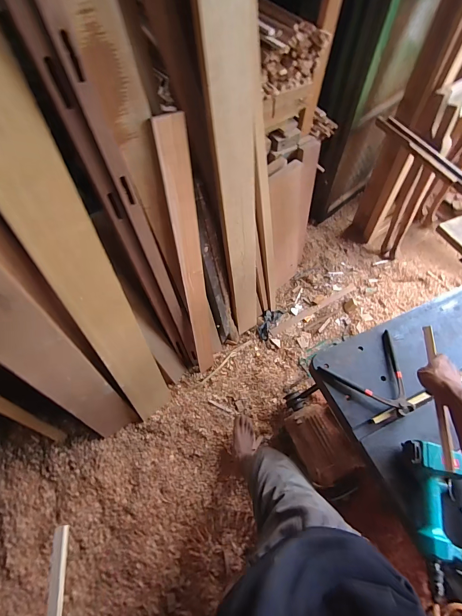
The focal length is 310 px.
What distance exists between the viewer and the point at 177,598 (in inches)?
41.77

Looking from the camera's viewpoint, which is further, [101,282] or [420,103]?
[420,103]

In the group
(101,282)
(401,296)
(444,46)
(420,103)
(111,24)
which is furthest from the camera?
(401,296)

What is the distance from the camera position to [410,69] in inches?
59.54

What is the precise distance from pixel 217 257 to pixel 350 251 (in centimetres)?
125.9

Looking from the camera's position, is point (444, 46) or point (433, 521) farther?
point (444, 46)

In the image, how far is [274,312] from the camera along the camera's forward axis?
5.333 feet

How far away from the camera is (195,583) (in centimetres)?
107.8

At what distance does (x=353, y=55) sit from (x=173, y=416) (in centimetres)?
173.9

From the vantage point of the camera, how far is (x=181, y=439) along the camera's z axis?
4.294ft

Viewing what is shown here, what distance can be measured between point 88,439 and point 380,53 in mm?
1976

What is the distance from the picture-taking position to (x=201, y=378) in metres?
1.42

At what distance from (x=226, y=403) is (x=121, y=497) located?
1.776 ft

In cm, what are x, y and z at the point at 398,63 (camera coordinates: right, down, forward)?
(80.8, -117.7, 149.3)

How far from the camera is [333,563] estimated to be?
424mm

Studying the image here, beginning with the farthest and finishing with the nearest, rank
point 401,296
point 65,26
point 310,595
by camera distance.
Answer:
point 401,296
point 65,26
point 310,595

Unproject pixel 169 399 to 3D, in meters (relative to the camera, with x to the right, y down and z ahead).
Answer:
(-0.269, 0.400, 1.350)

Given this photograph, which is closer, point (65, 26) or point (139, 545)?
point (65, 26)

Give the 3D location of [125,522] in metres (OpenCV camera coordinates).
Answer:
(-0.400, 0.814, 1.175)

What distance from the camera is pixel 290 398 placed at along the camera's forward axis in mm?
1335

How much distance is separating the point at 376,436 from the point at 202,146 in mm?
813

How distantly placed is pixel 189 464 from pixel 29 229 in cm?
104.8

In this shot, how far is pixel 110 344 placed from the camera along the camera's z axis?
3.114ft
